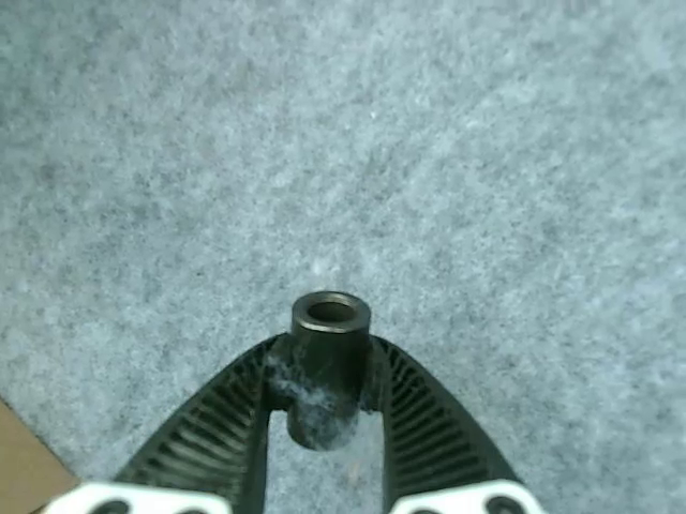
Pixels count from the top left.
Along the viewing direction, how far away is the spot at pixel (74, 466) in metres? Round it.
Maybe 0.18 metres.

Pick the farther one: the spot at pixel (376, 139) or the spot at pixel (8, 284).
The spot at pixel (8, 284) lies farther out.

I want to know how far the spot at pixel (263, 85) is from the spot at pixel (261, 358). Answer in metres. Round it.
It's about 0.09 metres.

